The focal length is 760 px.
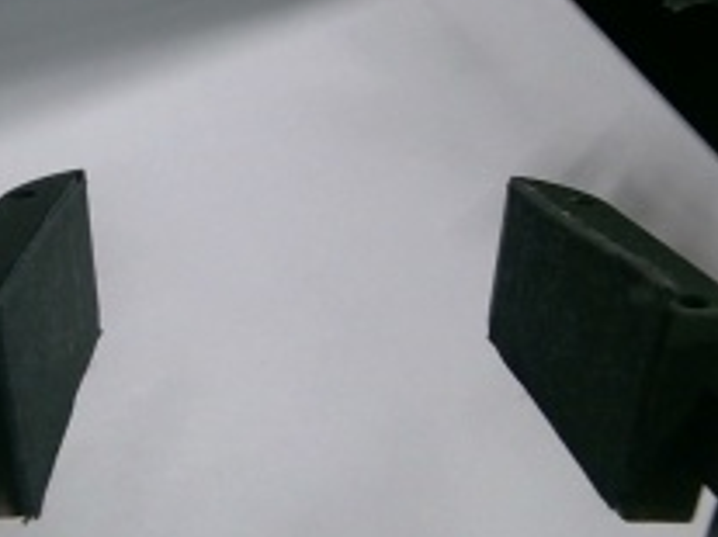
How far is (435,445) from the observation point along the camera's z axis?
24.2cm

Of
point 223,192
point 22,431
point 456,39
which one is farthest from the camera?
point 456,39

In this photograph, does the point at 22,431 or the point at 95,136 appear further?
the point at 95,136

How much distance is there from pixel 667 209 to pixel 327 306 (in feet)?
0.844

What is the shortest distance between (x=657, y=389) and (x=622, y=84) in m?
0.443

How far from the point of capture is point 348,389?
0.233 m

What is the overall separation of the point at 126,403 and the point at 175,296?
3.7 centimetres

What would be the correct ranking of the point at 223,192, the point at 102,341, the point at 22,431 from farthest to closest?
1. the point at 223,192
2. the point at 102,341
3. the point at 22,431

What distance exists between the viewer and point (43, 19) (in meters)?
0.235

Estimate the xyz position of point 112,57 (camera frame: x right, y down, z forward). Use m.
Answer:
(-0.084, -0.072, 0.246)

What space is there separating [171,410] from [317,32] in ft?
0.635

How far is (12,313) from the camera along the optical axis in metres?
0.075

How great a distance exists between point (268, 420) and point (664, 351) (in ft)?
0.471

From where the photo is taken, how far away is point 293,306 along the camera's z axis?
0.777 feet

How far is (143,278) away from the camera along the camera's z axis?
0.209 metres

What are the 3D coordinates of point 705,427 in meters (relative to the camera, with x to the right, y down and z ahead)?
(0.036, 0.017, 0.085)

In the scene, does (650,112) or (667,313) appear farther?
(650,112)

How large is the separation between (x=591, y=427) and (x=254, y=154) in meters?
0.190

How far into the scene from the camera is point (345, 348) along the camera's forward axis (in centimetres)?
24.1

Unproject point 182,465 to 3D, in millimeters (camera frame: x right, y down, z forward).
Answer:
(-45, 50, 187)

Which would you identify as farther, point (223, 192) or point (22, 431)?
point (223, 192)

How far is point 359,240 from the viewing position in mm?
271

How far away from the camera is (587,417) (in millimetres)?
95
